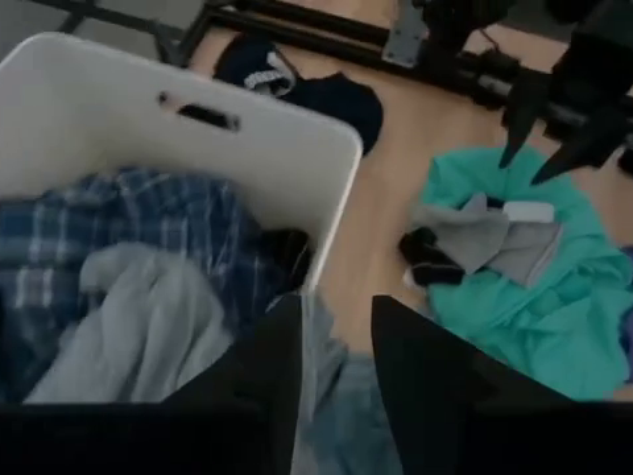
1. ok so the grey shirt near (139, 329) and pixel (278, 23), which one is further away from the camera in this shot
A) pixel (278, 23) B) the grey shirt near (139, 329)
A) pixel (278, 23)
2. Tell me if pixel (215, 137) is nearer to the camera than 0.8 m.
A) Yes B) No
A) Yes
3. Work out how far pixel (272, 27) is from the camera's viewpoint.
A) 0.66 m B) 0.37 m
A) 0.66 m
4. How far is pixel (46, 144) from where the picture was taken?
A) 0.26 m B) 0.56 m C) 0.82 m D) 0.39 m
D) 0.39 m
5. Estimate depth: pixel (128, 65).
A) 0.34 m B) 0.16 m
A) 0.34 m
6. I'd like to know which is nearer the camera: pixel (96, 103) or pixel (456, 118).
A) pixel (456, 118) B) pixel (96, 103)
B) pixel (96, 103)
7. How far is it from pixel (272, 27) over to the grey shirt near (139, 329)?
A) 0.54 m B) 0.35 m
A) 0.54 m
